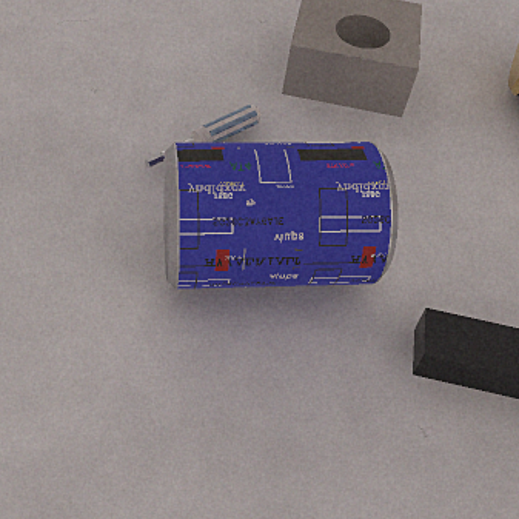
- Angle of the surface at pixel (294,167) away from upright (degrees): 89
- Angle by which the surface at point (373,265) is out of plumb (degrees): 6
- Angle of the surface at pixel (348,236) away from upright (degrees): 33
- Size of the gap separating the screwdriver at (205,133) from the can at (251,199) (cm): 3
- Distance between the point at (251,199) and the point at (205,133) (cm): 12
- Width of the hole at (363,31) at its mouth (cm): 4
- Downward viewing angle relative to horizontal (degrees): 53
